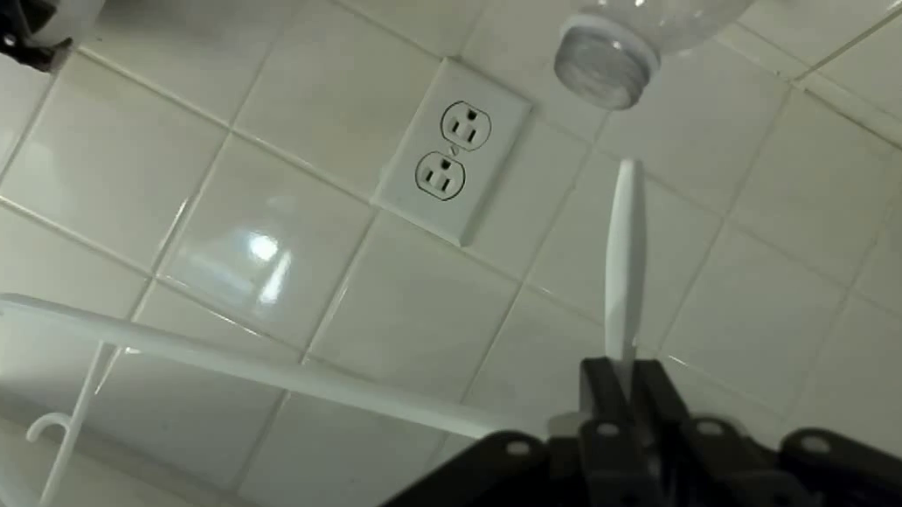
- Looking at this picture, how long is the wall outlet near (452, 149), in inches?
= 4.4
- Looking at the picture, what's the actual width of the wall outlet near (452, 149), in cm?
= 7.2
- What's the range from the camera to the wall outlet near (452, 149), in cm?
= 44.0
